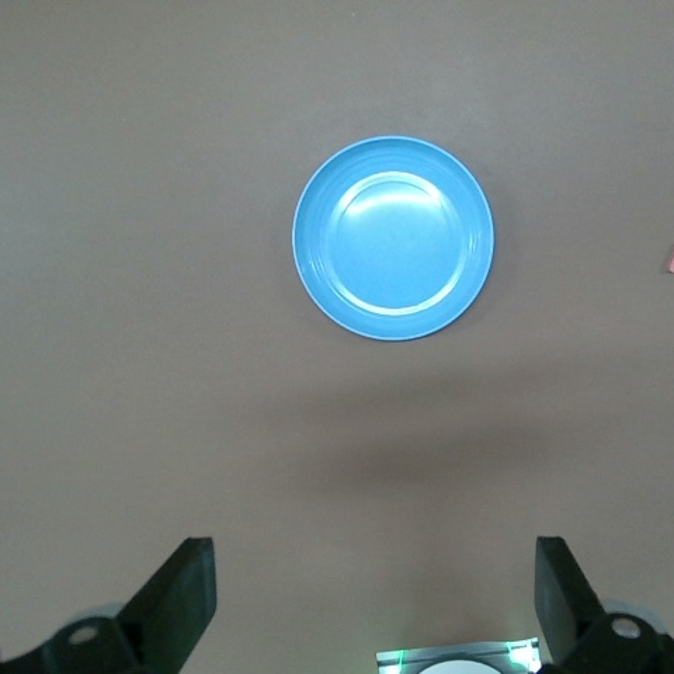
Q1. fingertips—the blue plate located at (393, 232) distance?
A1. About 42.5 cm

